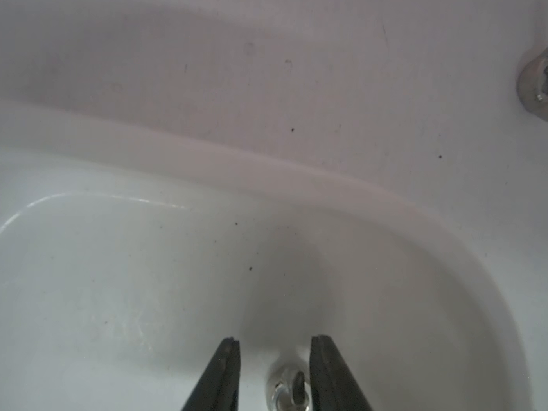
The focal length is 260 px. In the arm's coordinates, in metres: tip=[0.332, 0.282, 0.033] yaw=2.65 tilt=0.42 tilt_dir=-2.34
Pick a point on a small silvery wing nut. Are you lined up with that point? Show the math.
Small silvery wing nut: at (287, 395)
Going straight down, the gripper lands at: (260, 333)
Offset right in the image ≈ 0.010 m
Offset up in the image ≈ -0.023 m
Image right, in the arm's axes = (cos(yaw), sin(yaw)) = (cos(2.65), sin(2.65)) = (-0.882, 0.472)
Image up, in the arm's axes = (-sin(yaw), cos(yaw)) = (-0.472, -0.882)
Move = offset right · image right + offset up · image up = 0.010 · (-0.882, 0.472) + (-0.023) · (-0.472, -0.882) = (0.002, 0.025) m
Target = tip + move = (0.332, 0.282) + (0.002, 0.025) = (0.334, 0.307) m
Length of the move = √(0.002² + 0.025²) = 0.025 m
Lined up (within 0.02 m)? 0.025 ≥ 0.02, so no
